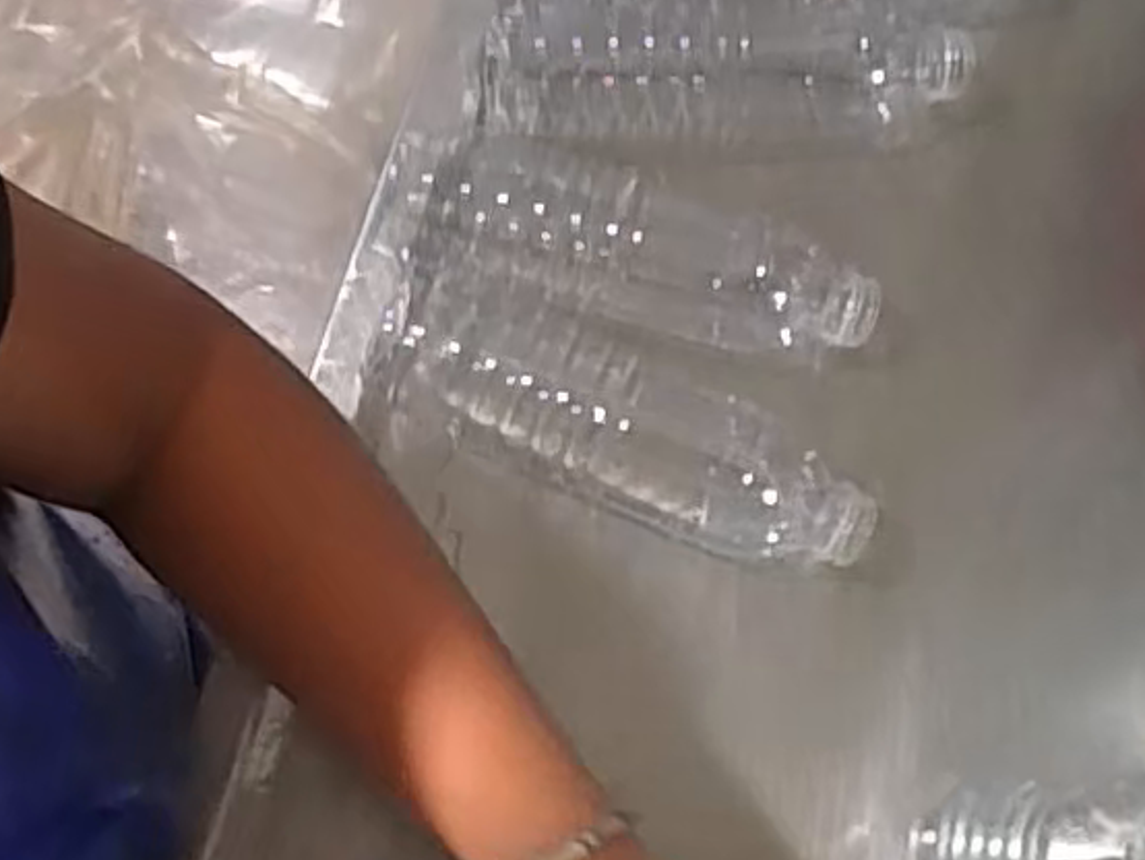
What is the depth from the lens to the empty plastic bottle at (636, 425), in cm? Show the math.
Edges: (403, 328), (870, 543)
Actual size across the view ≈ 20.9 cm
Apparent size = √((870 - 403)² + (543 - 328)²) = 514 px
Focal length ≈ 1340 px
Depth = focal length · actual size / apparent size = 1340 · 20.9 / 514 = 54.5 cm
